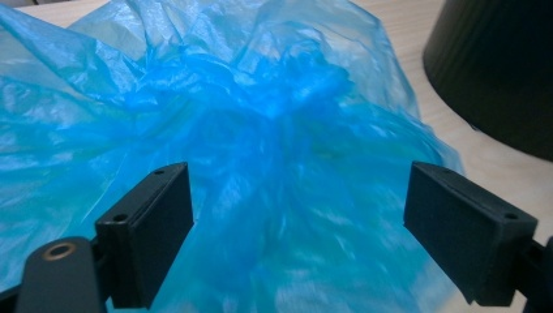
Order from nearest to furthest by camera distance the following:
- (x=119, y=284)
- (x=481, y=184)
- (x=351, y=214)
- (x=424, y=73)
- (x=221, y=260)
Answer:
(x=119, y=284) < (x=221, y=260) < (x=351, y=214) < (x=481, y=184) < (x=424, y=73)

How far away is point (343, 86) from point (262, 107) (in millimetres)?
70

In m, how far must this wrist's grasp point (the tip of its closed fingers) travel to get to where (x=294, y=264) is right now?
0.07

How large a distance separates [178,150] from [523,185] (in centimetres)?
23.7

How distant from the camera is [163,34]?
25.1 centimetres

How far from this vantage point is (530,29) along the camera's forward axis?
170 mm

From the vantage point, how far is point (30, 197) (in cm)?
16.2

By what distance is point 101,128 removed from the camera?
19.1 cm

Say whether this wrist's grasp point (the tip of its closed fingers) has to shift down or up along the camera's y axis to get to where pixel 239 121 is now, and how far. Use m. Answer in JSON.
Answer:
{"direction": "up", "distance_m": 0.032}

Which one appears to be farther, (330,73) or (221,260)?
(330,73)

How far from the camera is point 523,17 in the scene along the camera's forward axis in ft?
0.56

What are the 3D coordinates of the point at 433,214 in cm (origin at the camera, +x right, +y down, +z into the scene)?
(4.6, 1.7, 8.3)

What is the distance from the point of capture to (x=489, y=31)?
0.626ft

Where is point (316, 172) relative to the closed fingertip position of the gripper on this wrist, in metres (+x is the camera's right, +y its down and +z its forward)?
(0.016, 0.003, 0.072)

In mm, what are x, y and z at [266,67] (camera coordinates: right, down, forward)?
(-8, -76, 238)

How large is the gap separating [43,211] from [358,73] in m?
0.25

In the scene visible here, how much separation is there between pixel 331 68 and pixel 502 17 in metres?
0.12

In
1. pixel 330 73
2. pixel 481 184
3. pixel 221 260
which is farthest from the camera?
pixel 330 73

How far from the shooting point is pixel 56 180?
169mm

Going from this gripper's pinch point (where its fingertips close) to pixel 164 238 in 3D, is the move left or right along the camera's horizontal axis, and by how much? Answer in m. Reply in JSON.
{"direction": "left", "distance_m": 0.039}

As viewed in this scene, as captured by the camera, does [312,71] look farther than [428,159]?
Yes

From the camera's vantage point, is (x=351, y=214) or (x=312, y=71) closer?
(x=351, y=214)

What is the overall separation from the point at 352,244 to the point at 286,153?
71 mm

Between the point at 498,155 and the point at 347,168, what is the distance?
11.9 centimetres

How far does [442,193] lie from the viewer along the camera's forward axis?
7.9 cm

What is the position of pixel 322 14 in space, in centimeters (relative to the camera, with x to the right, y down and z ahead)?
(5.0, -15.5, 30.8)

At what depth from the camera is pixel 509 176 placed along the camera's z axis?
0.20 metres
